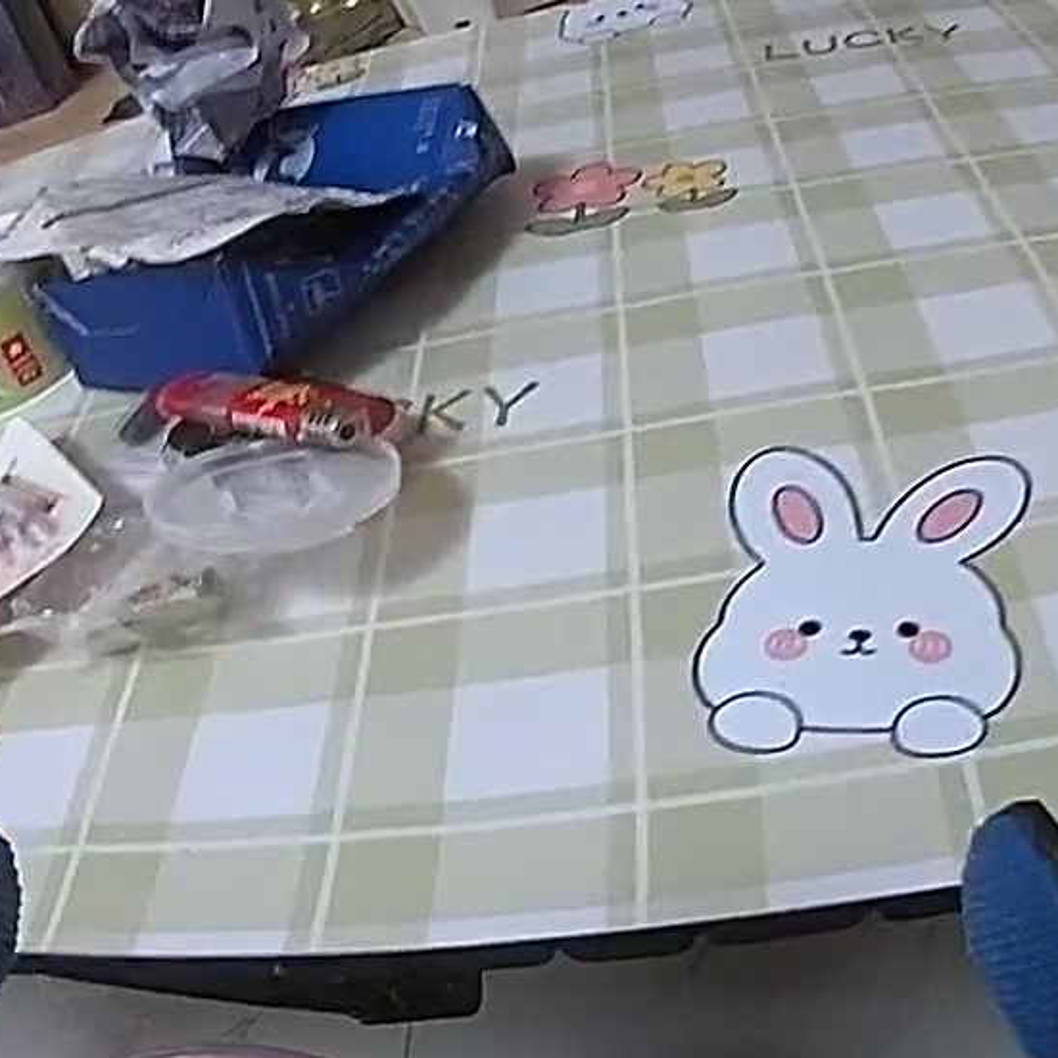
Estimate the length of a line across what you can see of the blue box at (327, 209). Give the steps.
Real span ~ 17.6 cm
Endpoints: (85, 381), (479, 103)
Span in the image = sqrt((479 - 85)**2 + (381 - 103)**2) = 482 px
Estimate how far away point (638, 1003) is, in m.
0.692
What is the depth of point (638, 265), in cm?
38.8
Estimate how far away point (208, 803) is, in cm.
26.0
